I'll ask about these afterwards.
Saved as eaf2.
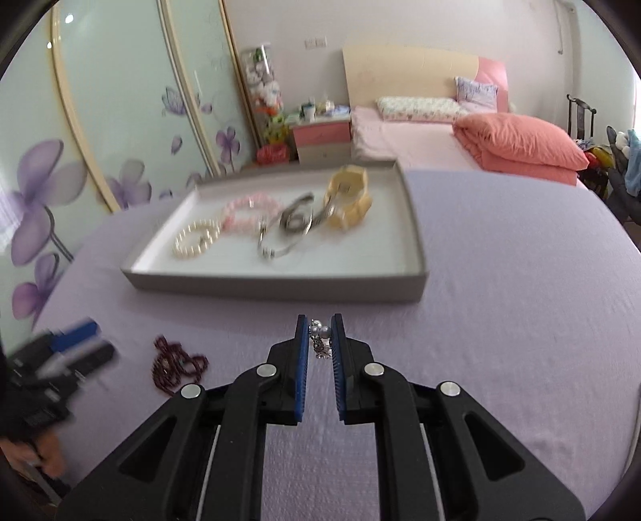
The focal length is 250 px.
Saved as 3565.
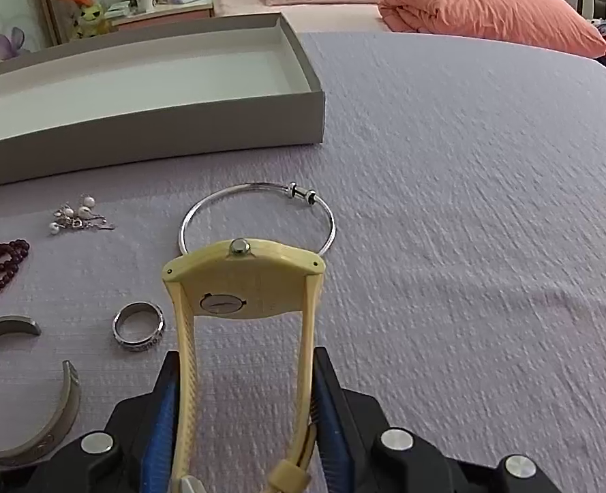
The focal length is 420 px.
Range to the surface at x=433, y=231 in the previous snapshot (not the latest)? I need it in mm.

245 mm

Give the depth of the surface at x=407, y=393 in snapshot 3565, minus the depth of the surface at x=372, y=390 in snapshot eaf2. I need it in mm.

73 mm

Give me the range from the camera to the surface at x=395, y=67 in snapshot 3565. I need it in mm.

353 mm

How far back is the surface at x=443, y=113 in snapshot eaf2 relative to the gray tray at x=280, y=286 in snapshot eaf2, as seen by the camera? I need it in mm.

1130 mm

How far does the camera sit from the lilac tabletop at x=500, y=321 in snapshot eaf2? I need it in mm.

159 mm

